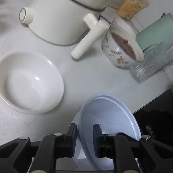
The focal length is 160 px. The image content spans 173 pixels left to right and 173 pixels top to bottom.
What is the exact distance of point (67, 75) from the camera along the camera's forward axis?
1.147 ft

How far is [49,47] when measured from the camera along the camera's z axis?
35.8cm

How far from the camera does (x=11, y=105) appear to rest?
0.654ft

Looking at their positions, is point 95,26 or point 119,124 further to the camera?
point 95,26

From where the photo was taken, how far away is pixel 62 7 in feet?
0.930

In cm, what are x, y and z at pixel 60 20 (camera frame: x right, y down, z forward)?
(-5.6, -14.1, 31.0)

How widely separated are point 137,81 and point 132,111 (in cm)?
14.5

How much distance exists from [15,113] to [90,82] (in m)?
0.201

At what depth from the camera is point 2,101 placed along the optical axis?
23.2 centimetres

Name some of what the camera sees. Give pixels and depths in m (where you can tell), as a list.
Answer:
- round white ceramic bowl (29, 83): 0.279 m
- clear textured glass (150, 64)

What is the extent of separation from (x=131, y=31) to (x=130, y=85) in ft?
0.787

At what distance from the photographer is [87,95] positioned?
354 mm

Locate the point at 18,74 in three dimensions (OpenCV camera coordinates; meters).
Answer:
(-0.126, -0.024, 0.273)

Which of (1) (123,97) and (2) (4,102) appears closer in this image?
(2) (4,102)

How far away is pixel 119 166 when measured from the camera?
0.216 ft

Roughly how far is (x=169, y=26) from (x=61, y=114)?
0.507m

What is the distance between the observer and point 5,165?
0.059 metres

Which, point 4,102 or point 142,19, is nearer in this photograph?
point 4,102
